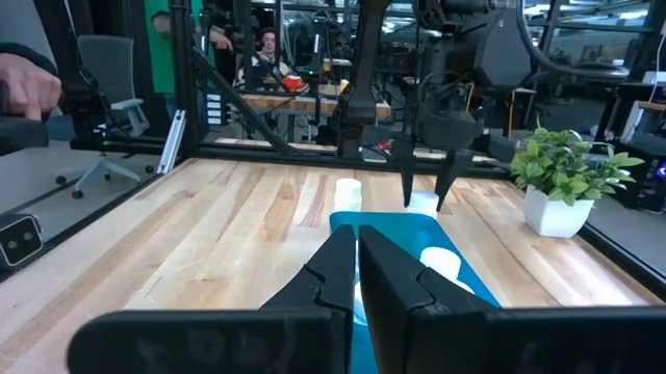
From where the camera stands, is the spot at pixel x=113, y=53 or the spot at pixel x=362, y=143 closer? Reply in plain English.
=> The nearer one is the spot at pixel x=362, y=143.
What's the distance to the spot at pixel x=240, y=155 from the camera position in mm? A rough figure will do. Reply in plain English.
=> 773 millimetres from the camera.
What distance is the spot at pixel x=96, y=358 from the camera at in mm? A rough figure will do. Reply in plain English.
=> 37 millimetres from the camera.
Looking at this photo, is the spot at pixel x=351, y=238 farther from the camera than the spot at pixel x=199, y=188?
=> Nope
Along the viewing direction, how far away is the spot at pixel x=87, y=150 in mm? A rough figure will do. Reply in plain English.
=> The spot at pixel x=87, y=150 sits about 796 millimetres away.
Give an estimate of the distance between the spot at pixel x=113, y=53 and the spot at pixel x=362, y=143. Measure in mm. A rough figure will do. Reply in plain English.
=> Close to 2472 millimetres.
